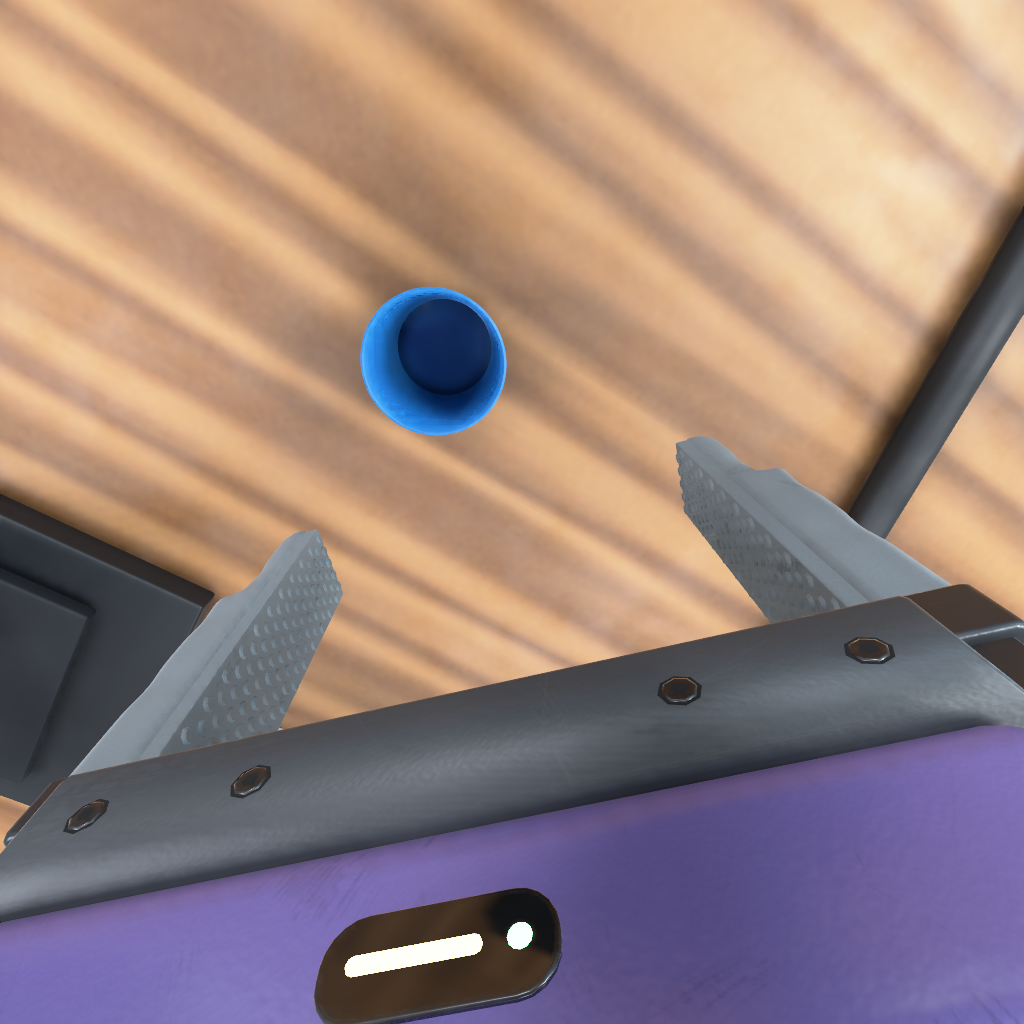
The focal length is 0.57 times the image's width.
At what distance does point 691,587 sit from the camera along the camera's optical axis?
0.36 m

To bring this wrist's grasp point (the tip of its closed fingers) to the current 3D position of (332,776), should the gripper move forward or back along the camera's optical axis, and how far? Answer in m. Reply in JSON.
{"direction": "back", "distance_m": 0.118}

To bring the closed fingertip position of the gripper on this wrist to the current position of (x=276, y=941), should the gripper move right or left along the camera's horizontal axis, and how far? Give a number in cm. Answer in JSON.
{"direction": "left", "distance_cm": 1.7}

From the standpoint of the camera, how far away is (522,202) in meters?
0.28

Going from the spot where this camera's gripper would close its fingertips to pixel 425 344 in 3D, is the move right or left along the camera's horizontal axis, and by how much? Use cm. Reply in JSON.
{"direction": "left", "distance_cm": 4.0}

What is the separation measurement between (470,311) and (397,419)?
75 millimetres

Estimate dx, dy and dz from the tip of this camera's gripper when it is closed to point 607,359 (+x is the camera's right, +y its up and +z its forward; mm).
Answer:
(53, 82, 126)

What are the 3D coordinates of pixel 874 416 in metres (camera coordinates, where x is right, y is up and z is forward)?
(0.197, 0.052, 0.327)

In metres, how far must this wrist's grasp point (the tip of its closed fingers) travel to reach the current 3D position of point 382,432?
0.16

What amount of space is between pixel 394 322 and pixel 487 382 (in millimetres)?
50

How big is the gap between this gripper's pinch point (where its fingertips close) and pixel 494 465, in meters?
0.15

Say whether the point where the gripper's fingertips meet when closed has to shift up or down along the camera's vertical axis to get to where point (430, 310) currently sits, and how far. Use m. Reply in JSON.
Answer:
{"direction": "up", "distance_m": 0.101}

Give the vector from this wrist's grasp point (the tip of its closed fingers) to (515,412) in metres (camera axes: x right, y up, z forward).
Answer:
(0.005, 0.056, 0.136)

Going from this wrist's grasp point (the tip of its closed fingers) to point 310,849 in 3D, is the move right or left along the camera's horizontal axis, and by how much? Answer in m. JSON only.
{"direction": "left", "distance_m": 0.017}

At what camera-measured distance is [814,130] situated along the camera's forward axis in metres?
0.28

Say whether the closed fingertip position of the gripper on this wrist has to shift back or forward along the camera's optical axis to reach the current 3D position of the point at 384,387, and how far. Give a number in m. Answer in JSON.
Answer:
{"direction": "forward", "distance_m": 0.080}

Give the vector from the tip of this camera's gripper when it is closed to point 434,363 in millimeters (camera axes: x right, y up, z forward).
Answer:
(-36, 78, 116)

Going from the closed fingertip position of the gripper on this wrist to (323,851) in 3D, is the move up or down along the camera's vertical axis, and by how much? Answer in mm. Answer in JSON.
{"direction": "down", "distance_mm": 31}

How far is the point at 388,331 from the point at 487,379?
0.05 meters

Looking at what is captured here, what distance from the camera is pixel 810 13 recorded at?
259 millimetres
